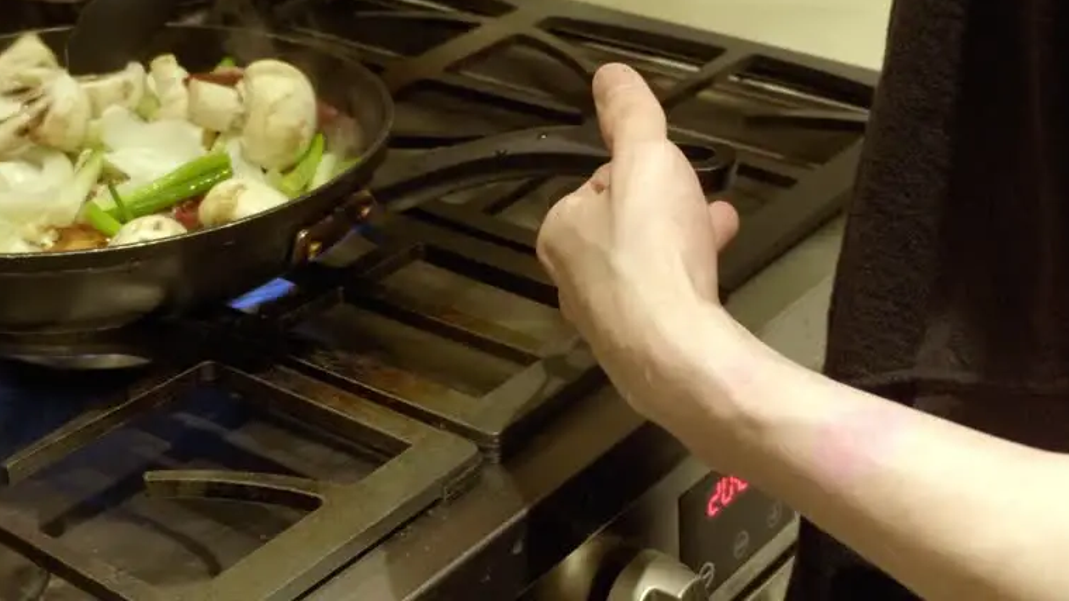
What depth would a depth sensor at the camera report for the green onion piece @ <172, 186>? Round it. Reply in plain English. I'd say 1.2 metres.
I want to know how far the spot at pixel <159, 197> is from the camera. Round it. Reply in plain English. The depth is 1.2 metres.
Tell me how far into the scene the black frying pan @ <177, 256> sits, measured from the camera. Round it. Reply in plain English. Maybe 1.1 metres.
